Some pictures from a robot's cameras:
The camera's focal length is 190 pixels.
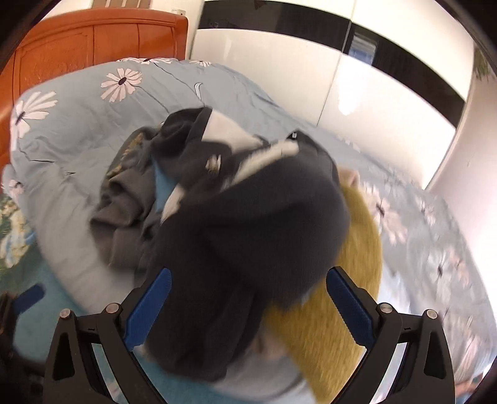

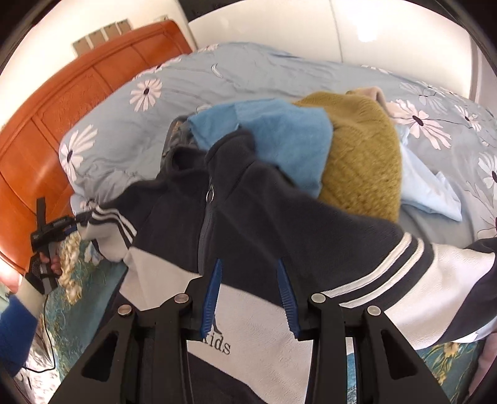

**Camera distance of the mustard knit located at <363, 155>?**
around 6.4 inches

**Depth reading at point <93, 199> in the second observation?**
around 17.9 inches

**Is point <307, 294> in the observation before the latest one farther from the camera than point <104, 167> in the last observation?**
nope

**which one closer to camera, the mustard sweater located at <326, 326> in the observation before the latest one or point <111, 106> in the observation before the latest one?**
the mustard sweater located at <326, 326> in the observation before the latest one

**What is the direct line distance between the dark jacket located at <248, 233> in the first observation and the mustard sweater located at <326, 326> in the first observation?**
around 4.0 inches

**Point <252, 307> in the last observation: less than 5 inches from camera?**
nope

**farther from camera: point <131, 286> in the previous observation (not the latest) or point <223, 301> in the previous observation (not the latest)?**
point <131, 286> in the previous observation (not the latest)

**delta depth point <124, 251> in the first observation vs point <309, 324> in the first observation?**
around 2.1 inches

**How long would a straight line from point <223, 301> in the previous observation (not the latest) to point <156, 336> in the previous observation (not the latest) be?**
around 3.1 inches

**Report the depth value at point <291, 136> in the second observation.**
around 7.0 inches

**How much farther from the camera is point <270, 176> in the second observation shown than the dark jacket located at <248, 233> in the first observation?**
1.3 inches

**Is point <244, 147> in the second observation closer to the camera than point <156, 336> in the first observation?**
nope

